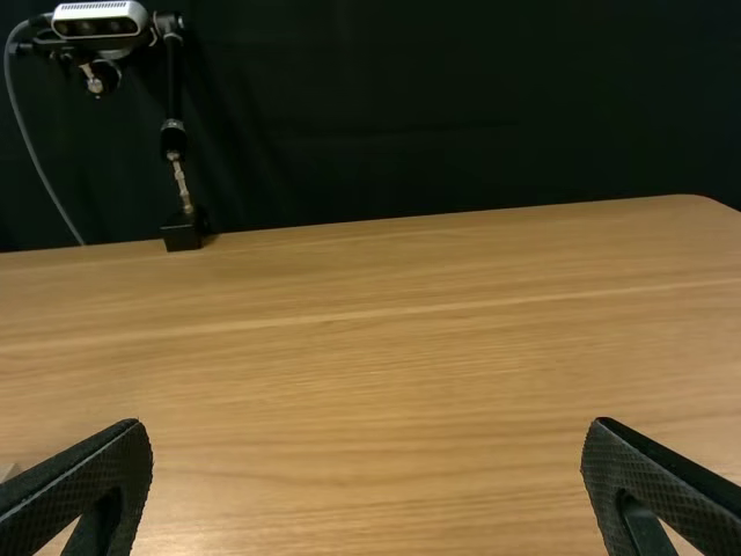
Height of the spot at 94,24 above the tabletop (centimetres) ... 26.1
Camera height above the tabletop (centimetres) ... 23.4
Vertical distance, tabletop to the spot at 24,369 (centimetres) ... 0.0
